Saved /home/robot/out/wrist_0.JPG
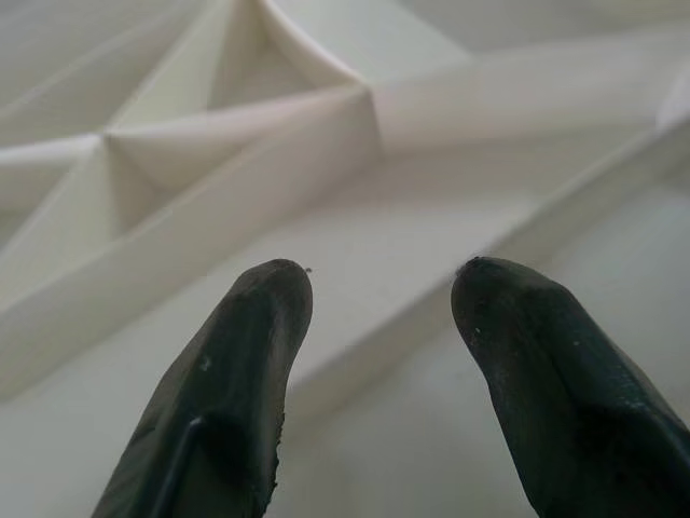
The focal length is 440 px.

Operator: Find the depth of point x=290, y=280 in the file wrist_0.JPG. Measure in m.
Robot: 0.088
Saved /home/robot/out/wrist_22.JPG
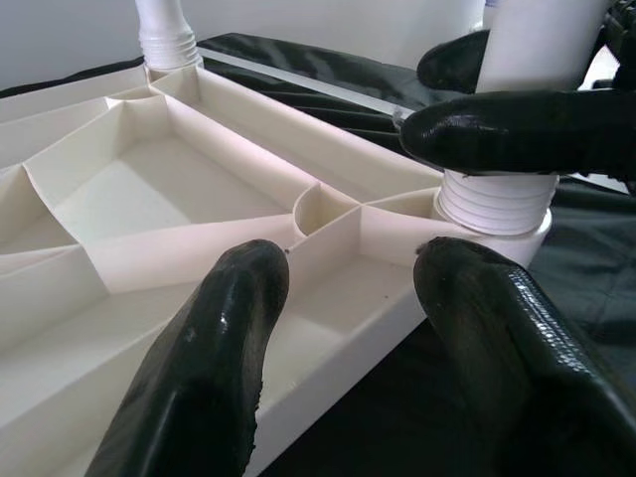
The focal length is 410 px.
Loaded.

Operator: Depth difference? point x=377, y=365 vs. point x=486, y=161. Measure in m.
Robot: 0.035
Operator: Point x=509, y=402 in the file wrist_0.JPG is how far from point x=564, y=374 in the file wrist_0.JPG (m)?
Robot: 0.018
